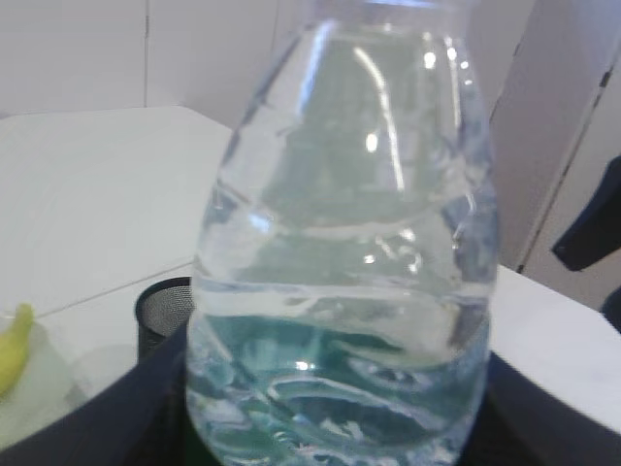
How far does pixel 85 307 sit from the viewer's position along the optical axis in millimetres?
513

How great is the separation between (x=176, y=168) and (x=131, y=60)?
1.206ft

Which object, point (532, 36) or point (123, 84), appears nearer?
point (123, 84)

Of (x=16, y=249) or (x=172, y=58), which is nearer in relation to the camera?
(x=16, y=249)

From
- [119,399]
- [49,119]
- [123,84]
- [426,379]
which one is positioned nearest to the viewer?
[119,399]

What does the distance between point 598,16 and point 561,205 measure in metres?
0.609

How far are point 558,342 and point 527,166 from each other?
129.0 centimetres

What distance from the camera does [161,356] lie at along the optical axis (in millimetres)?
93

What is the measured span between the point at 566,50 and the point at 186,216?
1.460m

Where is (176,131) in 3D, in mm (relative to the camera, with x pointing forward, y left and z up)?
(1041, 293, 185)

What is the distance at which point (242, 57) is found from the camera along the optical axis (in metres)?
1.317

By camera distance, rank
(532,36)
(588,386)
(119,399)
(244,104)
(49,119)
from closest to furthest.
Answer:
(119,399) < (588,386) < (49,119) < (244,104) < (532,36)

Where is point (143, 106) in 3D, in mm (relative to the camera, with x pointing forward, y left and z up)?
(1144, 400, 263)

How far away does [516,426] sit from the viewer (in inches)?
2.77

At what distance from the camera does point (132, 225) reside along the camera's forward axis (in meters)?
0.669

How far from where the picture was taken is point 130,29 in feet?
3.417

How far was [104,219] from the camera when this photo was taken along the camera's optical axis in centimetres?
67.1

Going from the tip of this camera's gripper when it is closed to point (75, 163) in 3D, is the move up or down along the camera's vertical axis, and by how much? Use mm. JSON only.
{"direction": "up", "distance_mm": 121}

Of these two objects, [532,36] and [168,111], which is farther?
[532,36]

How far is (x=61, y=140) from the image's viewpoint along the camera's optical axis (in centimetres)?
88.4

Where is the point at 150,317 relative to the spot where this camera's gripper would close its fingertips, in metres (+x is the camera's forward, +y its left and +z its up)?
(0.272, 0.133, -0.051)

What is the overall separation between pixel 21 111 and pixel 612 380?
1.070m

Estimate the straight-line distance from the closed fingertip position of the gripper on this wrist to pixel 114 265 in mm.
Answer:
522

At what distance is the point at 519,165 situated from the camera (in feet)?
5.819

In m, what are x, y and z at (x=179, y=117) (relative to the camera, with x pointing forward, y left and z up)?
(1.124, 0.310, 0.232)

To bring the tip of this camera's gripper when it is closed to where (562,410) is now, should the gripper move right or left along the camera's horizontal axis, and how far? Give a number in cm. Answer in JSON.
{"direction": "right", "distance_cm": 3.7}

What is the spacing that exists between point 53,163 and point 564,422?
867 mm
